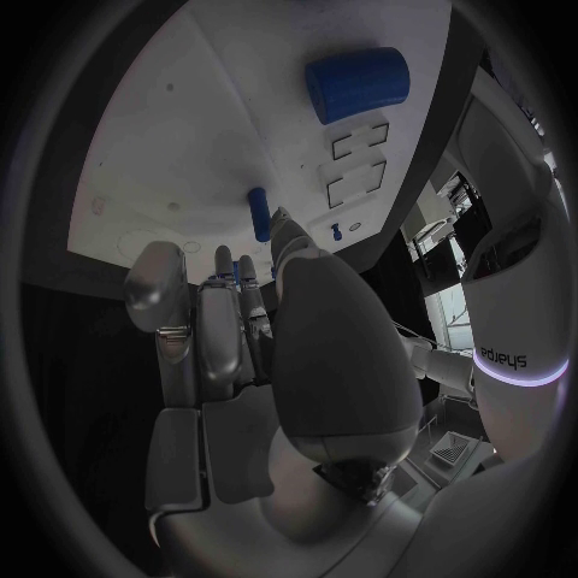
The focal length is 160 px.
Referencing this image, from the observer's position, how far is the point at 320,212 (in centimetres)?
21.2

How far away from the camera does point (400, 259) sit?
1.365 metres

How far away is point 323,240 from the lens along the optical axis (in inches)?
11.06

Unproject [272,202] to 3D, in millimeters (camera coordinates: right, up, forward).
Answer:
(-12, 68, 153)

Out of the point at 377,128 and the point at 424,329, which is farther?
the point at 424,329

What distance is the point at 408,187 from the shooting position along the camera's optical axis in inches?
8.13

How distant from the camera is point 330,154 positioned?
0.425 ft

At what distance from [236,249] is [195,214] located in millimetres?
99

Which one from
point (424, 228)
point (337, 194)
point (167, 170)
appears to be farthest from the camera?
point (424, 228)

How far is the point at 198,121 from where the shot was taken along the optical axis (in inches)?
2.57

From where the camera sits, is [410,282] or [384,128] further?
[410,282]

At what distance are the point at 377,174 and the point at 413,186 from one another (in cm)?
15.0

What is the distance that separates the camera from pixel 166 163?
0.249 ft

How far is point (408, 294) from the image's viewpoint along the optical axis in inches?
51.89

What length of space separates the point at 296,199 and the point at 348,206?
0.085 m

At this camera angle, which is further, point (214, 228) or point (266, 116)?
point (214, 228)

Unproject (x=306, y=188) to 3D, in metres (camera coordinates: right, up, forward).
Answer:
(0.023, 0.087, 0.164)

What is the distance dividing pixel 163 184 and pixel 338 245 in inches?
12.50

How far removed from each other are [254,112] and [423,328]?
1.844 meters

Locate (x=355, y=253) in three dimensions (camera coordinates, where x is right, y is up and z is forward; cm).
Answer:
(20.6, 8.1, 44.2)

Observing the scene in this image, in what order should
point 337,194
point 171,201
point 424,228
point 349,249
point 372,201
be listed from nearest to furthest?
1. point 171,201
2. point 337,194
3. point 372,201
4. point 349,249
5. point 424,228

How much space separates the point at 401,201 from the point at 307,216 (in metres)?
0.203

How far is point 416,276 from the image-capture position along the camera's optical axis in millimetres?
1306
